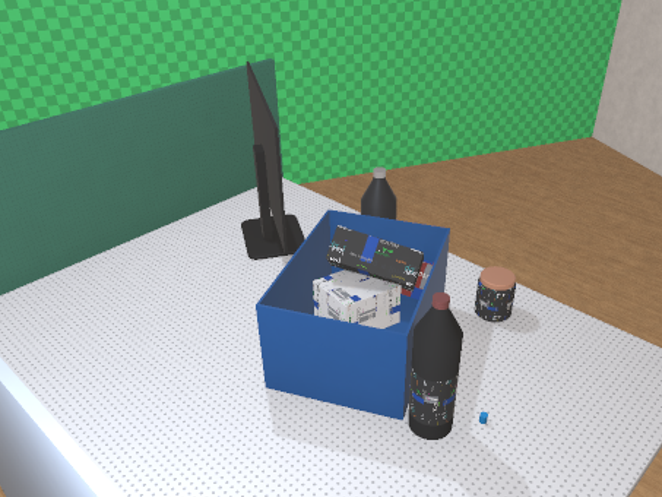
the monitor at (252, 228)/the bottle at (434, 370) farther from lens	The monitor
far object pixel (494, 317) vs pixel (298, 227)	Pixel (298, 227)
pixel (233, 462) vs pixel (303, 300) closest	Pixel (233, 462)
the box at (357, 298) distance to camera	4 feet
